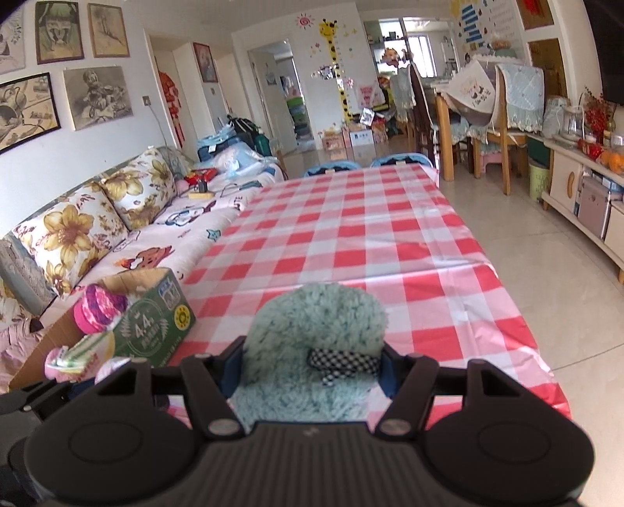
Question: Estimate, in the real 3D scene, the distance from pixel (331, 433) to pixel (168, 46).
Answer: Looks like 3262 mm.

Question: Compute the norm of the vector from pixel (327, 412) to pixel (305, 199).
Answer: Straight line: 739 mm.

Question: Guess how far pixel (236, 175) is from the lens.
Answer: That's 1689 mm.

Question: What's the range from the camera to pixel (305, 199)?
Answer: That's 796 mm.

